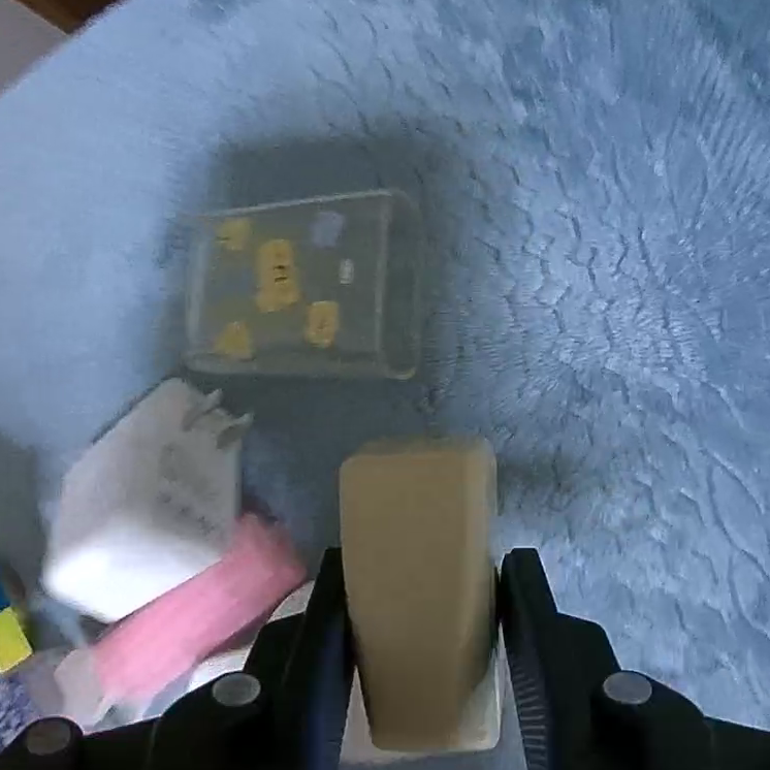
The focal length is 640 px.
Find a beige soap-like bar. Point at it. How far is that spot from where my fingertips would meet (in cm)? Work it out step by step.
Where the fingertips would meet: pixel (437, 578), depth ≈ 12.9 cm
Beige soap-like bar: pixel (414, 505), depth ≈ 10.1 cm
Forward = object depth − fingertip depth = 10.1 − 12.9 = -2.8 cm
Right of the fingertips ≈ -0.4 cm
Down from the fingertips ≈ -2.0 cm
Distance = √(forward² + right² + down²) = √((-2.8)² + (-0.4)² + (-2.0)²) = 3.5 cm
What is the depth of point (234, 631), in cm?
16.2
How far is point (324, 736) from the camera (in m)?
0.076
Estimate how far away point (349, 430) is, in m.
0.171
